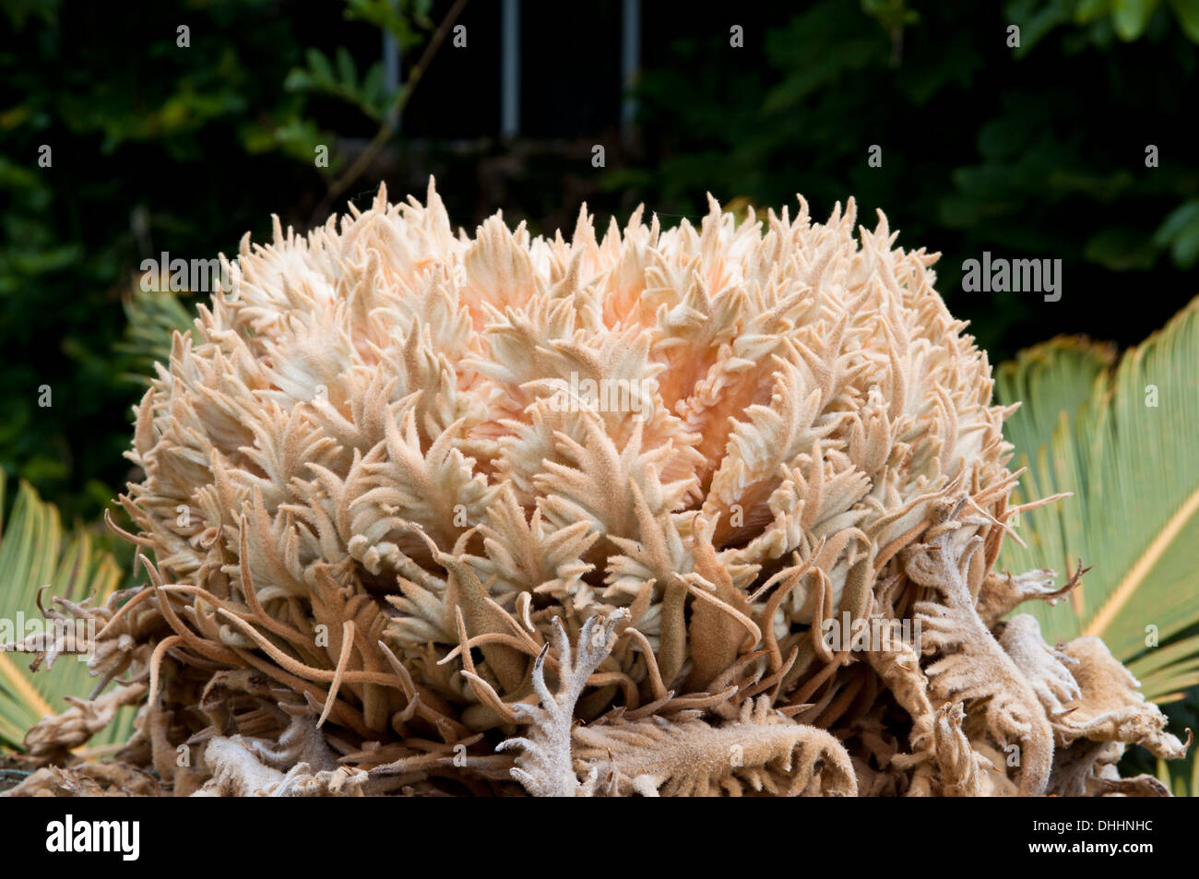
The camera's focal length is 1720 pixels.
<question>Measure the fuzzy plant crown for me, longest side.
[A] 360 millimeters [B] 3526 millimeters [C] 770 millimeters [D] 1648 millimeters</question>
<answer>A</answer>
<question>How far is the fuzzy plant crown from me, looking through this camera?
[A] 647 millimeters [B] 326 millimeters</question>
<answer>A</answer>
